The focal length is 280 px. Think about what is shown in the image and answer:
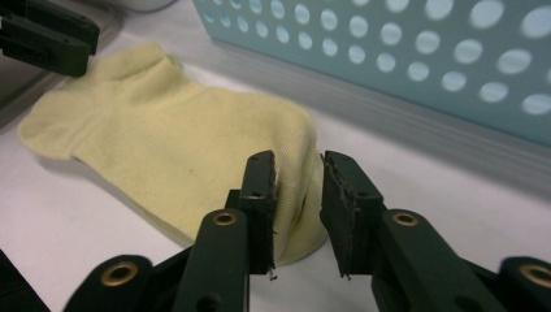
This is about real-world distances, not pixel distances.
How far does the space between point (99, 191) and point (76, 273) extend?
41 millimetres

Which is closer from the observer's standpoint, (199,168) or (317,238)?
(317,238)

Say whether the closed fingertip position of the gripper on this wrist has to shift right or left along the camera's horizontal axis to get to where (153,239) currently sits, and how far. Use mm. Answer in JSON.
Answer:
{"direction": "left", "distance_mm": 61}

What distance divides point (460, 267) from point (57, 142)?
197 mm

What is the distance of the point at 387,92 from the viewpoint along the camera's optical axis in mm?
148

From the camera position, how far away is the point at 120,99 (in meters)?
0.17

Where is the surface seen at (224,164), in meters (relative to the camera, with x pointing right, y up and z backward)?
(-0.023, -0.004, -0.132)

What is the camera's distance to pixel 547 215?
0.11 m

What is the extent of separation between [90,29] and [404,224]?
224 millimetres

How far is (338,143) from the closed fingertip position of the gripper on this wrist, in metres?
0.04

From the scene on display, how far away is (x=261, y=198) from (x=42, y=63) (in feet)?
0.60

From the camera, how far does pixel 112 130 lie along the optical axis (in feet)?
0.53

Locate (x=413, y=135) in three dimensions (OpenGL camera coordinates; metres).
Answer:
(0.067, 0.010, -0.135)

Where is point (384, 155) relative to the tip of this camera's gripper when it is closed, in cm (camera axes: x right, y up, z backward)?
(4.2, 0.7, -2.0)

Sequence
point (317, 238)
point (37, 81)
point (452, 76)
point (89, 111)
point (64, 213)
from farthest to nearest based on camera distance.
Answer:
point (37, 81) > point (89, 111) > point (64, 213) > point (452, 76) > point (317, 238)

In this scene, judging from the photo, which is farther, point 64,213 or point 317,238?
point 64,213

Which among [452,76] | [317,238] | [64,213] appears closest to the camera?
[317,238]

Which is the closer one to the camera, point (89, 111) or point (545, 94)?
point (545, 94)

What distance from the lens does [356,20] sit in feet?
0.41

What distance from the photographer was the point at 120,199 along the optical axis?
0.14 metres

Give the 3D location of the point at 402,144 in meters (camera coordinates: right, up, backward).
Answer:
(0.060, 0.005, -0.133)

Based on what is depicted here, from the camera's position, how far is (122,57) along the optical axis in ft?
0.60

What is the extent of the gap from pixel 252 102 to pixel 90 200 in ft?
0.33

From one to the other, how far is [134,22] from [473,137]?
0.26 metres

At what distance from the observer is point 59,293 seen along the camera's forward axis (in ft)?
0.40

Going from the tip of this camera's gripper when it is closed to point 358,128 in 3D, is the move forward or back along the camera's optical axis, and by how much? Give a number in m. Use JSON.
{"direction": "forward", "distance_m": 0.031}

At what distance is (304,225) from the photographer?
0.10 m
